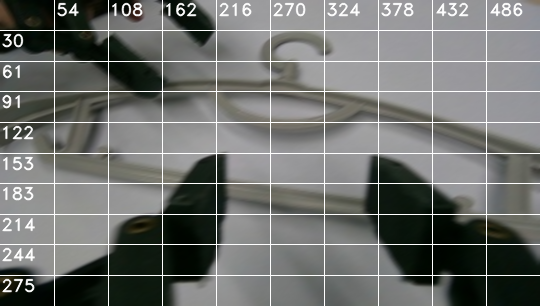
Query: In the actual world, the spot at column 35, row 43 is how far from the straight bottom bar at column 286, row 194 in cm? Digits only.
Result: 17.3
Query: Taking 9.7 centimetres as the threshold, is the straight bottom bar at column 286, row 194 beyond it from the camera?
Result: Yes
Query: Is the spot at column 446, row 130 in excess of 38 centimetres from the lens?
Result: No
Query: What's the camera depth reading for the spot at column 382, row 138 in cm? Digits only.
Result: 20.1
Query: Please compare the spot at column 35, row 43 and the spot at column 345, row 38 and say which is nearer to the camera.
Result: spot at column 35, row 43
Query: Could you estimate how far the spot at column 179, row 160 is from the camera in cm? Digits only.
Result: 20.2
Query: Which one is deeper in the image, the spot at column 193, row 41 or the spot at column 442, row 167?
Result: spot at column 193, row 41
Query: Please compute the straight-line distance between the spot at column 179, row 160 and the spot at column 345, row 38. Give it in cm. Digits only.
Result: 20.0
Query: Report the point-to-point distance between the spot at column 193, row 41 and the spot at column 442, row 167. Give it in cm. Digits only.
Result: 25.8
